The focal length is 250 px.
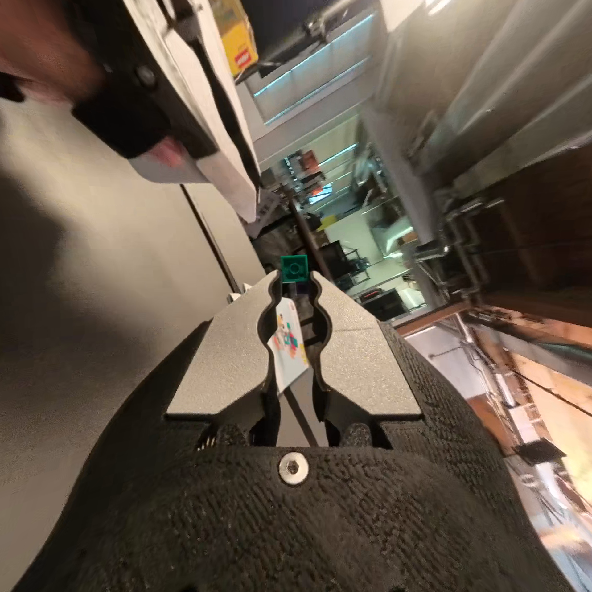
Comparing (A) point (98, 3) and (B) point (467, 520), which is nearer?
(B) point (467, 520)

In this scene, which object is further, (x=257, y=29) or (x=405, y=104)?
(x=405, y=104)

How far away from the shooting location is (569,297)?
295.2 cm

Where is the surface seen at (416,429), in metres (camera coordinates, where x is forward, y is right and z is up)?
(0.061, 0.029, -0.033)

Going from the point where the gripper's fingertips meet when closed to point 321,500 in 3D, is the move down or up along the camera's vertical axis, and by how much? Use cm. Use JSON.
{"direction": "down", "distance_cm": 5.1}

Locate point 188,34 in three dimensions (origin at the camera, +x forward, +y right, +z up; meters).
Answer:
(0.121, -0.052, 0.127)

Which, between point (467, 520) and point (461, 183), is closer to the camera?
point (467, 520)

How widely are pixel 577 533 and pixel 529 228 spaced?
18.275 ft

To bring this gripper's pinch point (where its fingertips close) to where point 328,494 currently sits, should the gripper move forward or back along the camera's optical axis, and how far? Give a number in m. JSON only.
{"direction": "back", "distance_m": 0.107}

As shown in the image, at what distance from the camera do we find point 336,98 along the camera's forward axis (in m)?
4.508

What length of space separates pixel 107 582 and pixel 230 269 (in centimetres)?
30.0

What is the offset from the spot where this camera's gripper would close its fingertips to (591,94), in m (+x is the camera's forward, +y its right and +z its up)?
(1.538, 2.013, 1.356)

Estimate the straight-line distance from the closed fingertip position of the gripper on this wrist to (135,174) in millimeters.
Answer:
183

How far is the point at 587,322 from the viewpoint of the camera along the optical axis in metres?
2.587

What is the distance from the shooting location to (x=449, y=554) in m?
0.040

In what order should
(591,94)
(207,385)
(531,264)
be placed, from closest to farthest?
1. (207,385)
2. (591,94)
3. (531,264)

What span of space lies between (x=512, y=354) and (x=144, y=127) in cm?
626.0

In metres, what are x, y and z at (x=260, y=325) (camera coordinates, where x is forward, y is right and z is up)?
(0.094, -0.014, -0.011)

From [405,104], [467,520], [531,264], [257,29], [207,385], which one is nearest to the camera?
[467,520]

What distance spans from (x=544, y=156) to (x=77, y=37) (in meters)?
3.284

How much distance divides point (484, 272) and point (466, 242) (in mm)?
595

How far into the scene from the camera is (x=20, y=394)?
91mm

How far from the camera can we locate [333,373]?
0.075 meters

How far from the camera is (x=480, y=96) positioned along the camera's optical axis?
2437 millimetres

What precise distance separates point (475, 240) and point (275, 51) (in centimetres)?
470.3

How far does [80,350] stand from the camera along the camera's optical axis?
4.57 inches

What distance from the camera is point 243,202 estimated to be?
15.9 cm
